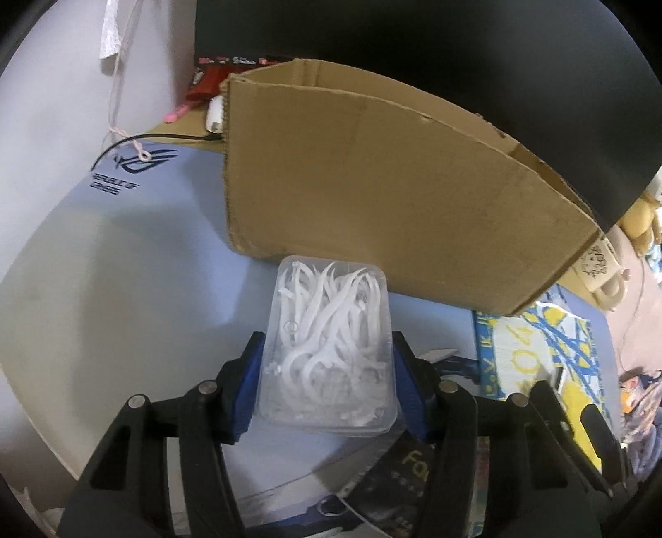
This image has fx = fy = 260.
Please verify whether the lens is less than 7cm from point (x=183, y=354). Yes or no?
No
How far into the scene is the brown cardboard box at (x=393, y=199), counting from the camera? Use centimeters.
10.3
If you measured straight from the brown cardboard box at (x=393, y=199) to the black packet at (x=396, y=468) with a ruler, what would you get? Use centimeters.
12.1
